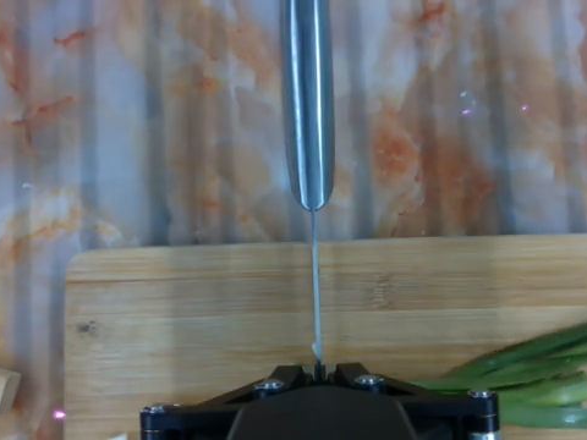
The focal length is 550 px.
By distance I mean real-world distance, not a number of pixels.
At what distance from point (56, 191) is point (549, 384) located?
29.9 cm

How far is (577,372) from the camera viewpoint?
11.26 inches

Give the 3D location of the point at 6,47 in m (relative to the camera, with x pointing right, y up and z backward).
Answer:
(-0.175, 0.106, -0.351)

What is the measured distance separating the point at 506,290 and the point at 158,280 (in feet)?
0.627

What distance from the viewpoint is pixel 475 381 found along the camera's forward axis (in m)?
0.286

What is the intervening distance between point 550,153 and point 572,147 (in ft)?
0.043

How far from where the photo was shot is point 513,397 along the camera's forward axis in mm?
283

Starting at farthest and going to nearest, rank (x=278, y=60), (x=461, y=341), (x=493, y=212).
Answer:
1. (x=278, y=60)
2. (x=493, y=212)
3. (x=461, y=341)

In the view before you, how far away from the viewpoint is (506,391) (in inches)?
11.21

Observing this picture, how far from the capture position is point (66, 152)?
341 mm

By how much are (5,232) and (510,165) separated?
30.0cm

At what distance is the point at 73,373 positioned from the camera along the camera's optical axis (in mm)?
308

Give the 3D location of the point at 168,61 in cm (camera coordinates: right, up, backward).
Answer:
(-7.6, 9.6, -34.2)

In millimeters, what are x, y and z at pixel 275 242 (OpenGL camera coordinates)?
(-10, -13, -324)

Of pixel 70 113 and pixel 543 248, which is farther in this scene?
pixel 70 113

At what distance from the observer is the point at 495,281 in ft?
0.968

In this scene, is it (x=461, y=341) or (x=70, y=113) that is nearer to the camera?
(x=461, y=341)

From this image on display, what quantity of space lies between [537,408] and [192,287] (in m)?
0.195

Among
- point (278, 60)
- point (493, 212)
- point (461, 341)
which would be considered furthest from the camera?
point (278, 60)

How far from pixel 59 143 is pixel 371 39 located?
197 mm

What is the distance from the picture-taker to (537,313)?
0.955 ft

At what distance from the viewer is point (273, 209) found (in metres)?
0.326

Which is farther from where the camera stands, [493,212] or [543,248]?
[493,212]
